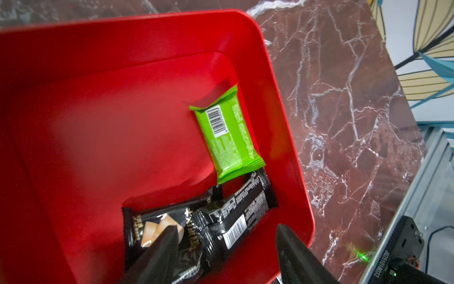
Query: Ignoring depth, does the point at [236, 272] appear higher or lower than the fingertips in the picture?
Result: lower
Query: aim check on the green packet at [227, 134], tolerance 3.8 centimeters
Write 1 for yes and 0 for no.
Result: 1
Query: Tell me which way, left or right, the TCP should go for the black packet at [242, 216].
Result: right
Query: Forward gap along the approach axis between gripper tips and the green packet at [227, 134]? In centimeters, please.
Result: 7.6
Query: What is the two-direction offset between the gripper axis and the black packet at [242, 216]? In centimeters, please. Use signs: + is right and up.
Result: (1.5, -3.8)
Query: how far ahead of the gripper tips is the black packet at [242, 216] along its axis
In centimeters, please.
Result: 4.1
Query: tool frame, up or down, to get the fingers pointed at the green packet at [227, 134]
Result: up
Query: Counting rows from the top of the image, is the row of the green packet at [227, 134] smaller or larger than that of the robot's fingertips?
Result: smaller
